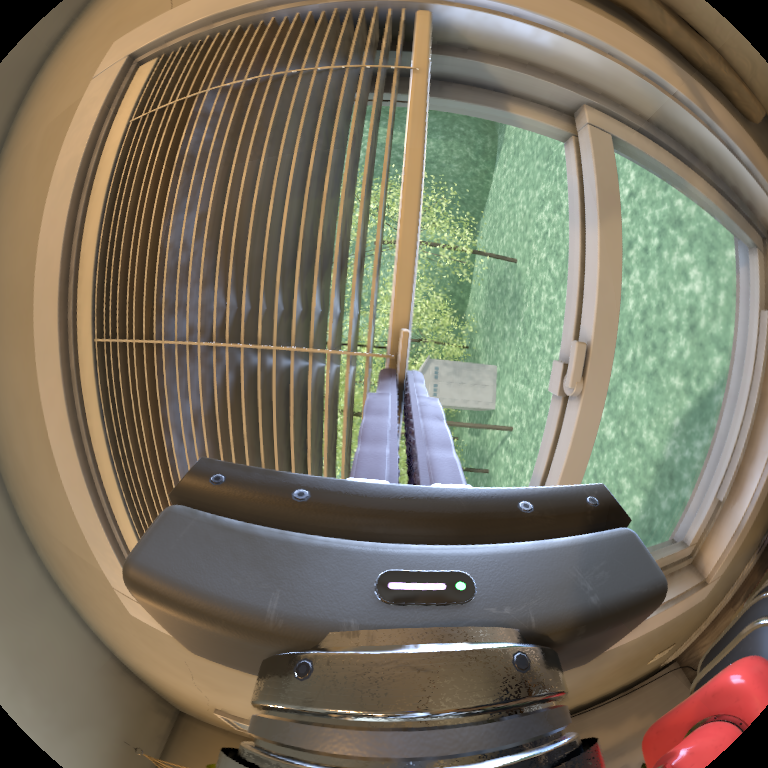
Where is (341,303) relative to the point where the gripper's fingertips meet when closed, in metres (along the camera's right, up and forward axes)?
(-0.045, 0.065, 0.023)

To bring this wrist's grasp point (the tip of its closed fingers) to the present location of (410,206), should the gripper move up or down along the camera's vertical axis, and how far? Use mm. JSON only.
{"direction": "up", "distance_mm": 124}

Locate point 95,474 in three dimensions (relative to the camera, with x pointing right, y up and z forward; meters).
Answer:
(-0.359, -0.113, 0.240)

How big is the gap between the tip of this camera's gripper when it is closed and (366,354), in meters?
0.031

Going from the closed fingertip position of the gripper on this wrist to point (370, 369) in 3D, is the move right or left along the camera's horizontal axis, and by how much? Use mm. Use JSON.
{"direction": "left", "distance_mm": 22}

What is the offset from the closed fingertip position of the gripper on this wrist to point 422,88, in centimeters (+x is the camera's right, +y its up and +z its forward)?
(2.0, 23.8, -5.1)

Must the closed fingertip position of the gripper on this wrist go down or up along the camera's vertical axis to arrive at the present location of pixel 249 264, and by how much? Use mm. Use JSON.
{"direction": "up", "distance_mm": 90}

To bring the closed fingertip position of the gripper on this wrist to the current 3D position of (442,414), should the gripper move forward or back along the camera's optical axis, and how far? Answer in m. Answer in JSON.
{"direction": "back", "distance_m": 0.065}

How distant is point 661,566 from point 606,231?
26.25 inches

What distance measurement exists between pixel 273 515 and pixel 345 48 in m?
0.374

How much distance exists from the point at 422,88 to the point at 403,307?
0.190 m

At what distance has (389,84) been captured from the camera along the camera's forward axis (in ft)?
0.776

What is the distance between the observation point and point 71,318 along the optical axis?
0.197m

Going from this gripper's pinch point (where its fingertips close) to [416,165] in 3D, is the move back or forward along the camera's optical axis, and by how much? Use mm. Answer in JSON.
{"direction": "back", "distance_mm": 32}

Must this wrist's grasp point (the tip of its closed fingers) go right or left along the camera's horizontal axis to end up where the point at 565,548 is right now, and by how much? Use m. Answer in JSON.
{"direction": "right", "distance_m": 0.031}

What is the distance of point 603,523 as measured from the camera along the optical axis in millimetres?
61

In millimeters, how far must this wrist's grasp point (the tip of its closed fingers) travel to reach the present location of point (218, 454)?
183

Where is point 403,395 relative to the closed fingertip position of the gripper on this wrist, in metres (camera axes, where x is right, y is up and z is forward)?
(0.002, -0.006, -0.014)

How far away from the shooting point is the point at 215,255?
208 mm

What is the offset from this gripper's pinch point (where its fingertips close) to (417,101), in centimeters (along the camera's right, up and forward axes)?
(1.5, 22.2, -4.7)
